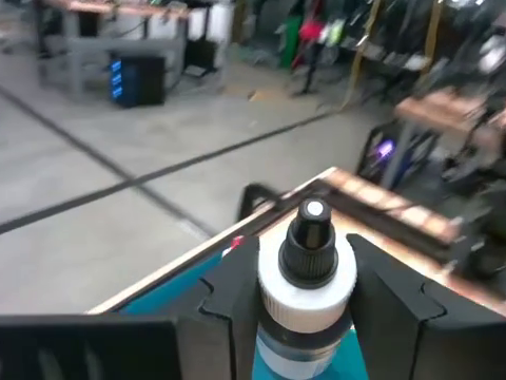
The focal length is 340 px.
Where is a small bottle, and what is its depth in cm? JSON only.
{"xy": [307, 262], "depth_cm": 8.0}
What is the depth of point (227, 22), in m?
4.257
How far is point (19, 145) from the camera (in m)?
2.291
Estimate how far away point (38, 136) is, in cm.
243.3
